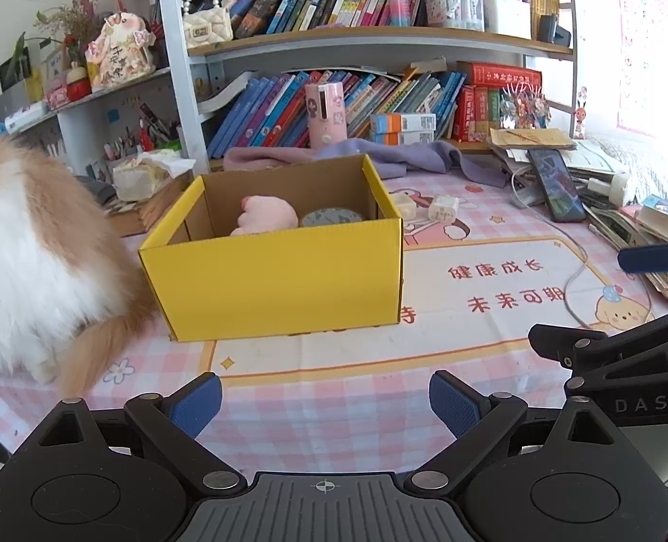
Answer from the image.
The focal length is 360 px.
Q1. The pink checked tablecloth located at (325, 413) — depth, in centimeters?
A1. Somewhere near 29cm.

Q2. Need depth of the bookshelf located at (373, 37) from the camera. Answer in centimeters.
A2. It's about 70cm away.

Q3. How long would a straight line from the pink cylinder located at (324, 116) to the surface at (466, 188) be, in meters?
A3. Somewhere around 0.33m.

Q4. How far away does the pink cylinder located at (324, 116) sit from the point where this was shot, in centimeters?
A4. That's 71cm.

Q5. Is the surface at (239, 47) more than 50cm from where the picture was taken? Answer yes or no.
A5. yes

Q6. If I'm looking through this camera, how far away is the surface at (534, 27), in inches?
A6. 25in from the camera.

